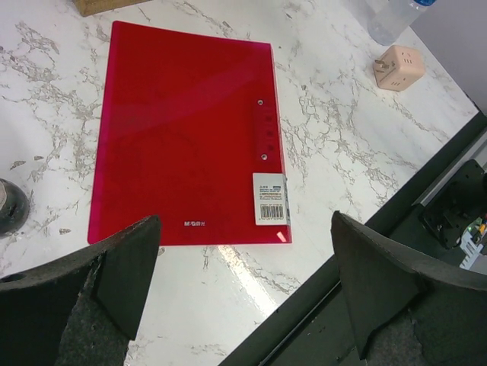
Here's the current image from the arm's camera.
Looking at the image, is the red folder near (190,129) situated on the gripper's left or right?
(a) right
(b) left
Answer:
b
How far in front of the tool tip does the red folder near (190,129) sit along the gripper's axis, ignoring sideways offset?
(a) 37.8 centimeters
(b) 14.1 centimeters
(c) 23.1 centimeters
Answer:
c
